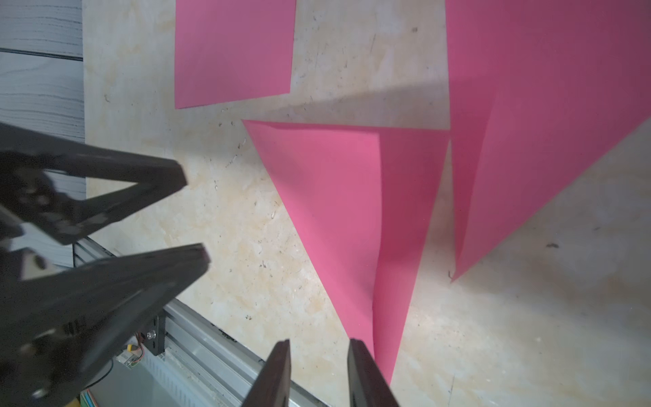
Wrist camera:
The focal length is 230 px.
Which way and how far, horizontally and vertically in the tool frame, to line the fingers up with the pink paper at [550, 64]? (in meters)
Move 0.115 m to the right and 0.100 m up.
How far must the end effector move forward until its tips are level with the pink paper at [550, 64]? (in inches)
Around 2.9 in to go.
